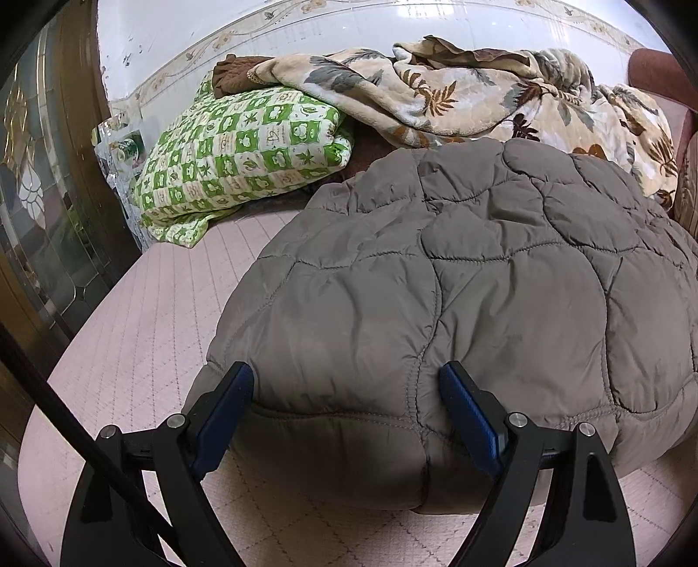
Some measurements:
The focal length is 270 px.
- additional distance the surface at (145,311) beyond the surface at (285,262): 14.4 cm
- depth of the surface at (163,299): 34.2 cm
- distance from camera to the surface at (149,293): 36.5 cm
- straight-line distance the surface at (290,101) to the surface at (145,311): 39.0 cm
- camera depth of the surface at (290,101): 32.8 cm
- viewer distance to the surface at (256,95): 35.9 cm
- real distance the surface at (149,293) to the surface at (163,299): 5.9 cm
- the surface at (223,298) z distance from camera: 31.1 cm
